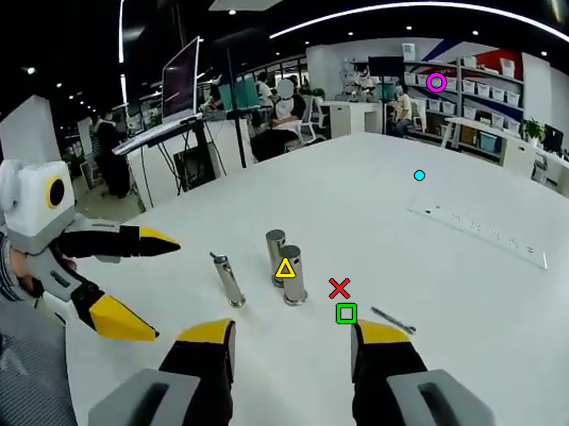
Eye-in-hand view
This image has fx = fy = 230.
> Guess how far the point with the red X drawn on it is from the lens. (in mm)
229 millimeters.
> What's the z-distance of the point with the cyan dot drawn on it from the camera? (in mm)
481 millimeters.
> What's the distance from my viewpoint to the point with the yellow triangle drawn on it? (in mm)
193 millimeters.
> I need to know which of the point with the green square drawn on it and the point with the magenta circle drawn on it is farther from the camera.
The point with the magenta circle drawn on it.
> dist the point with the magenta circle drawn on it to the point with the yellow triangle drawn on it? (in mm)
5316 millimeters.
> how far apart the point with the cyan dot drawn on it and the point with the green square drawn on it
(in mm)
437 millimeters.
